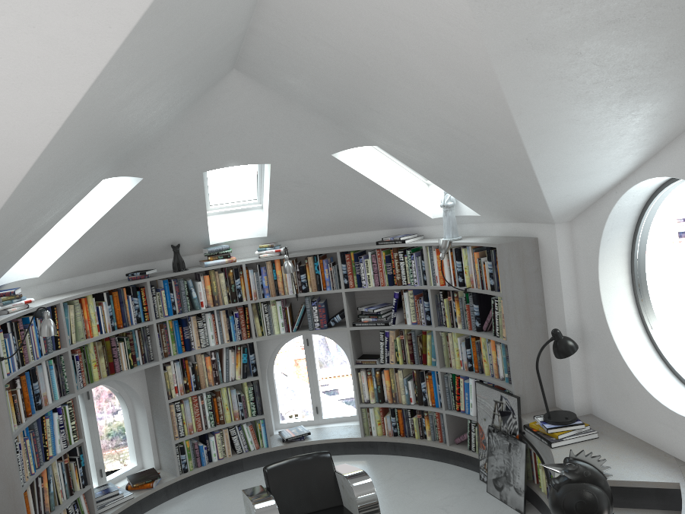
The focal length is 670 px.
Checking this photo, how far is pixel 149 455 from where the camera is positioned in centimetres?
653

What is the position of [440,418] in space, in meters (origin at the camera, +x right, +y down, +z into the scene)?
(0.91, 1.50, 6.31)

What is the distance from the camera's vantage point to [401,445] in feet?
21.5

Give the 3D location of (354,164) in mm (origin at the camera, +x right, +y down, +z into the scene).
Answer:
(101, -774, 5626)

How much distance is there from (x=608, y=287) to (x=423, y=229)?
2004mm

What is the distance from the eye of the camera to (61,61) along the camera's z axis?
2.06 meters

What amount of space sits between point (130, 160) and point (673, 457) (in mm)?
4090

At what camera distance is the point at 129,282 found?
5.98 metres

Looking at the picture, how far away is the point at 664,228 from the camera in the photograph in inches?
1174

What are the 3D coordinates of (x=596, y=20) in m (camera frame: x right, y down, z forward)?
(0.94, -0.88, 2.50)

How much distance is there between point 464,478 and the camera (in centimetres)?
593

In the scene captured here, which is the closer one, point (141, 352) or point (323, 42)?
point (323, 42)

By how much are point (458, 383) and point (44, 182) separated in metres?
4.07

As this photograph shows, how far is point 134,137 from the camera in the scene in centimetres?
400

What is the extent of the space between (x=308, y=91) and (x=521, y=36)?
206 cm

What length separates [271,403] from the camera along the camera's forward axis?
7.14m

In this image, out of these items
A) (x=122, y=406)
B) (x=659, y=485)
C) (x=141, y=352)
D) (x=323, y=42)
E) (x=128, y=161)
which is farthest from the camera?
(x=122, y=406)

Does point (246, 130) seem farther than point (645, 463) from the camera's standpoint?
Yes

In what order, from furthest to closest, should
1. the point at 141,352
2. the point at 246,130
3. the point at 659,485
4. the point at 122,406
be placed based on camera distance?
1. the point at 122,406
2. the point at 141,352
3. the point at 246,130
4. the point at 659,485

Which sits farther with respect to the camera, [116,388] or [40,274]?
[116,388]

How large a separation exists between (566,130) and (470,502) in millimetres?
3341

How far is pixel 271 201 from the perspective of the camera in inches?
244

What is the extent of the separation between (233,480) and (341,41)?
15.5 feet
